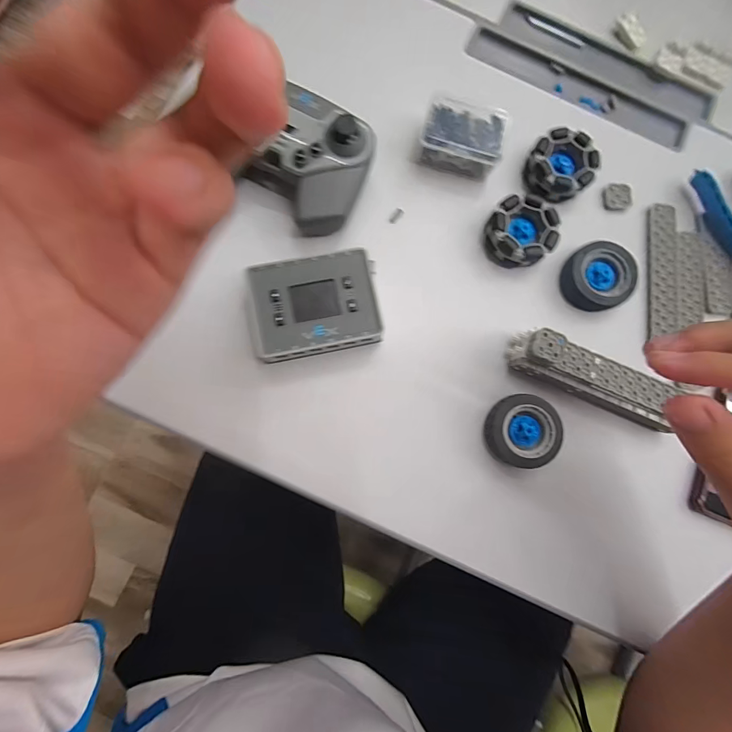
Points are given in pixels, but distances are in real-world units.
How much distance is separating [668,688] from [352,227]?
0.431 metres

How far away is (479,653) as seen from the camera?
455 mm

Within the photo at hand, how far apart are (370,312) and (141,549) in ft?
2.962

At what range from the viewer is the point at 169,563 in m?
0.455

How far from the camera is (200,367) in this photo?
29.5 centimetres

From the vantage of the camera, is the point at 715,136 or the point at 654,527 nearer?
the point at 654,527

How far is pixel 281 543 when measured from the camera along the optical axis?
20.00 inches

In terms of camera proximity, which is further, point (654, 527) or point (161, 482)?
point (161, 482)

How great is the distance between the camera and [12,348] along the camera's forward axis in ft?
0.312

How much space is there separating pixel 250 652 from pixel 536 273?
21.99 inches

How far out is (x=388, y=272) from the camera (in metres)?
0.323

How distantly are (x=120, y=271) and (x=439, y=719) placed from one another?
22.94 inches

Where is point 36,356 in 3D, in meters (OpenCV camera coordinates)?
(-0.090, -0.003, 0.098)

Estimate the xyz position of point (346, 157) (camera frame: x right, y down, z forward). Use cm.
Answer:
(-1.6, -17.0, 29.1)

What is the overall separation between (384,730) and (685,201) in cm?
55.7

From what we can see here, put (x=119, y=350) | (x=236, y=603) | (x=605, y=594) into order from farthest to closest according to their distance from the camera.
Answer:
(x=236, y=603) > (x=605, y=594) > (x=119, y=350)

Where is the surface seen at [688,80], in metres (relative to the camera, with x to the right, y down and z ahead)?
(0.337, -0.299, 0.375)

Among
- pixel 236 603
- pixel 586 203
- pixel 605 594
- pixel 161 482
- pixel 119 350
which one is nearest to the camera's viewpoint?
pixel 119 350

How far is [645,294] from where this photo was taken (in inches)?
13.11

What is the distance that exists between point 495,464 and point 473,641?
0.304m

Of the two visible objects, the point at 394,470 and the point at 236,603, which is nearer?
the point at 394,470

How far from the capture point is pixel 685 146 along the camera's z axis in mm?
360

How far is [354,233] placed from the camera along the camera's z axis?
0.328 meters
